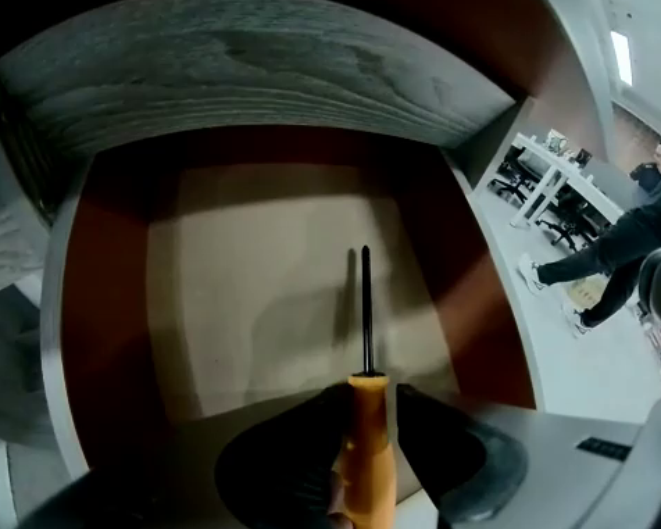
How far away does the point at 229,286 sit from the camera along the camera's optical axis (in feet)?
0.35

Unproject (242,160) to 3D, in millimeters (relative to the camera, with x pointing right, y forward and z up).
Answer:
(-62, 138, 72)

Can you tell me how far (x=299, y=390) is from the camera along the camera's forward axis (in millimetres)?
96

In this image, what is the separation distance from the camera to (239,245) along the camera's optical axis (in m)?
0.12

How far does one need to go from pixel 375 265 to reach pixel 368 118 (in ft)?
0.27

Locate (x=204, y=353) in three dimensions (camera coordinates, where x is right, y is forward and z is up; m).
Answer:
(-0.064, 0.094, -0.042)

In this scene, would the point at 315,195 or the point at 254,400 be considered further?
the point at 315,195

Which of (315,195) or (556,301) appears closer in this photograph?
(315,195)

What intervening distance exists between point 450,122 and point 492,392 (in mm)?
155

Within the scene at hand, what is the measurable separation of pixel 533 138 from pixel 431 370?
230.6 centimetres

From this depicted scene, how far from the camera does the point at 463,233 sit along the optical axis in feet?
0.34

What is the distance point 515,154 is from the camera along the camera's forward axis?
6.221 ft

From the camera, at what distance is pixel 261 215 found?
0.13 m

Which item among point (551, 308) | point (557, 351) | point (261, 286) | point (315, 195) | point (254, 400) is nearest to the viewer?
point (254, 400)

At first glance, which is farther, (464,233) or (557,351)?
(557,351)

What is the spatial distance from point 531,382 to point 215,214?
0.20m

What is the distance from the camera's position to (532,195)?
131.3 centimetres

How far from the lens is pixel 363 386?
9.2cm

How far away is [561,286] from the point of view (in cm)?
109.0

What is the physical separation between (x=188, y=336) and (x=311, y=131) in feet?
0.47

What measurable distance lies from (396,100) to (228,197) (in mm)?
108

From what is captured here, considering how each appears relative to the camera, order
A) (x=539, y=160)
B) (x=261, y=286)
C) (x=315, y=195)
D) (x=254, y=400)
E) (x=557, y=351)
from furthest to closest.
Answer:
(x=539, y=160)
(x=557, y=351)
(x=315, y=195)
(x=261, y=286)
(x=254, y=400)

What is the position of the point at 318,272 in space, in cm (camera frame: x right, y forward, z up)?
(-0.7, 12.1, -0.5)
